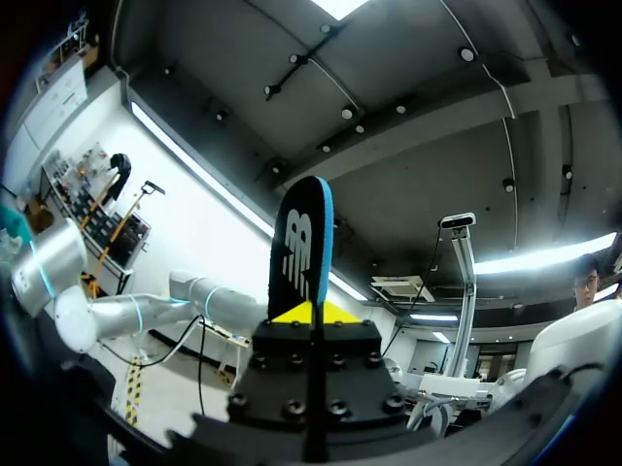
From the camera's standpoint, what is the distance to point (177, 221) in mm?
2554

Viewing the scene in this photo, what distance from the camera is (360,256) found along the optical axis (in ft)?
13.859

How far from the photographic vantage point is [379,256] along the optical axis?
4.055 metres

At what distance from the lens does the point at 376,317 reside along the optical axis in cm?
439.8

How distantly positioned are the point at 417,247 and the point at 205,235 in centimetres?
346.9

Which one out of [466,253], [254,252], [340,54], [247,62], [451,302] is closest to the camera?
[466,253]

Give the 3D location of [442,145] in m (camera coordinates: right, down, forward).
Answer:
(1.297, -0.852, 1.665)

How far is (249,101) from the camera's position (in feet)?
7.489

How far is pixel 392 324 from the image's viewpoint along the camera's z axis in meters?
4.685

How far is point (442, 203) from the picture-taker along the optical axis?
2258mm

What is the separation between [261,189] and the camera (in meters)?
3.146

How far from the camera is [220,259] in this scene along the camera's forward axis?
9.559 ft

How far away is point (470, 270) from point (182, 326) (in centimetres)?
343.9

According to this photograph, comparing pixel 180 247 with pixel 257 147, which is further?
pixel 257 147

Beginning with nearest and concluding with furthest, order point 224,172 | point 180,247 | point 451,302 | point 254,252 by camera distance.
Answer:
point 180,247, point 224,172, point 254,252, point 451,302

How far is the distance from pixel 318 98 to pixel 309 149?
0.792m

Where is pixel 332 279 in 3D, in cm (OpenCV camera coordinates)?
(35.6, 101.7, 404.1)

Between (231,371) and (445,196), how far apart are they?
422.4cm

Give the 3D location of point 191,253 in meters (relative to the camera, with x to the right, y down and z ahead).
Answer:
(-1.831, 0.374, 2.633)

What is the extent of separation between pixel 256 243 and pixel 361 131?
243.4 cm

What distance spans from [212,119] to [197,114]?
291mm

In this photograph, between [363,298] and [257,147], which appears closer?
[257,147]

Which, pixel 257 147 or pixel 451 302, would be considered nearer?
pixel 257 147
